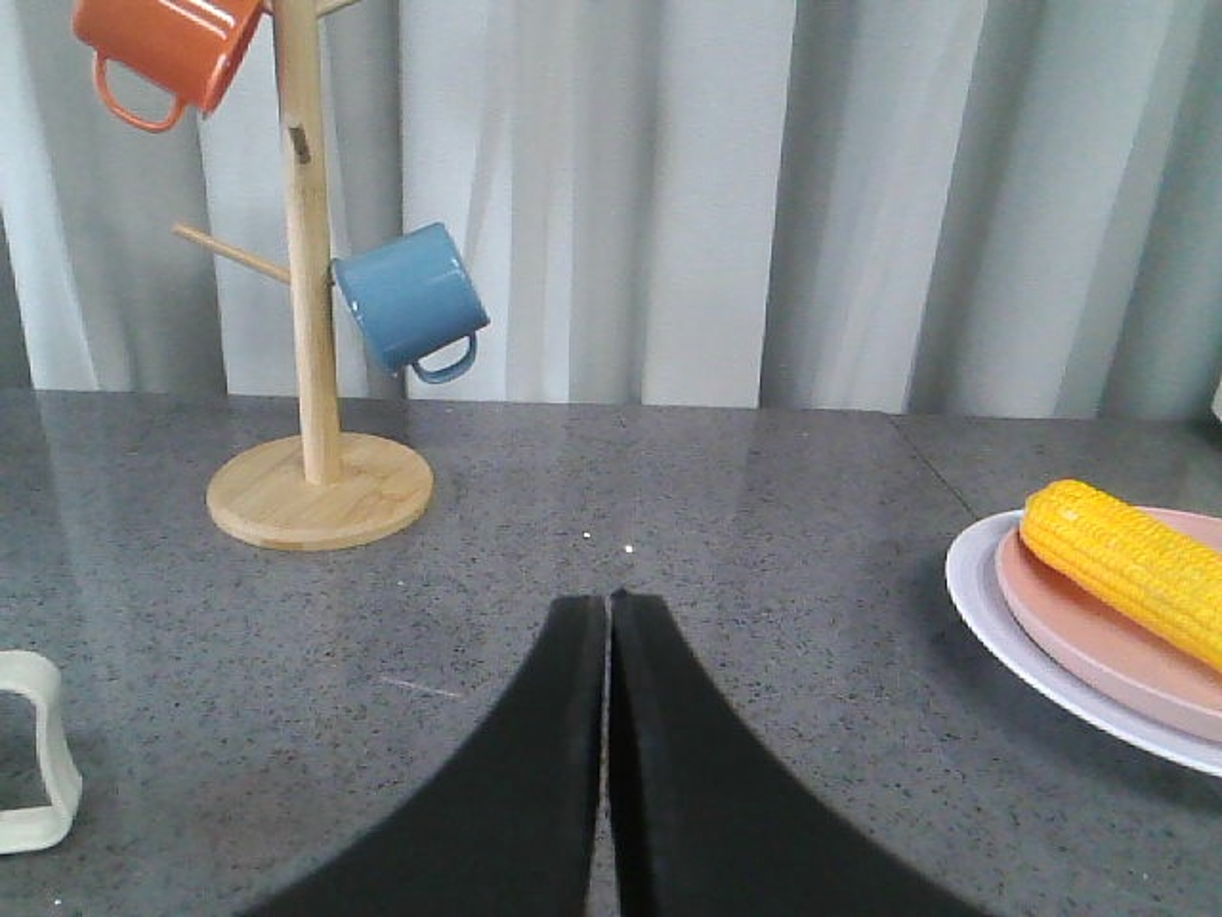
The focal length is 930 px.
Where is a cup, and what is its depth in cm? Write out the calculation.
Position in the image: (409, 295)
Edges: (363, 333), (471, 284)
Size in the image = √((471 - 363)² + (333 - 284)²) = 119 px
True size ≈ 6.5 cm
Depth = focal length × true size / size in the image = 930 × 6.5 / 119 = 50.8 cm
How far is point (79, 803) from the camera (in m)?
0.363
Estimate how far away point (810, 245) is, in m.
0.722
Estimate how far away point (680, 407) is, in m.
0.752
